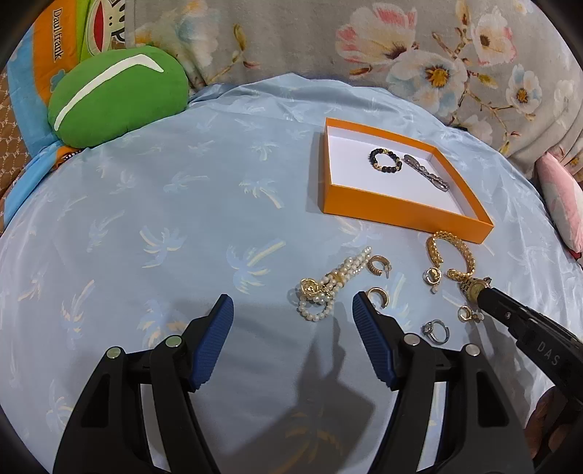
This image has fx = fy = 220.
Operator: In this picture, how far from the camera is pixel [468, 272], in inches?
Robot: 6.5 inches
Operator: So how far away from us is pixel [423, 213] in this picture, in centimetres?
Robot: 18.7 centimetres
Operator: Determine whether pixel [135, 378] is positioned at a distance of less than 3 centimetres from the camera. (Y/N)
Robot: N
